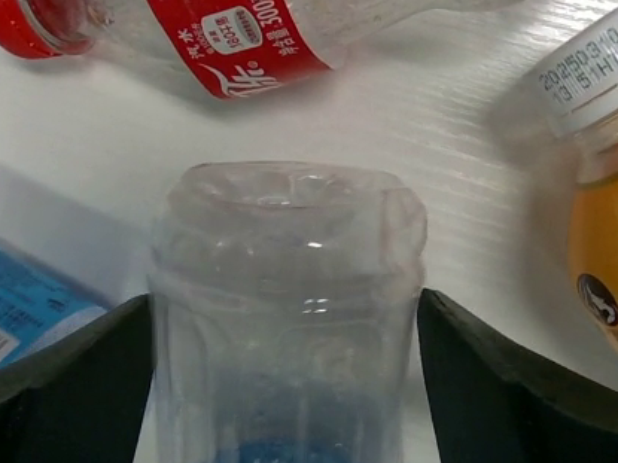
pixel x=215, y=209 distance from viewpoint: 17 centimeters
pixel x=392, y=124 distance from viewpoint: 17 centimeters
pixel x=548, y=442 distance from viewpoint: 7 centimeters
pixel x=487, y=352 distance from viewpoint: 10 centimeters
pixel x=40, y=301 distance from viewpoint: 16 centimeters
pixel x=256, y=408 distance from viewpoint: 18 centimeters
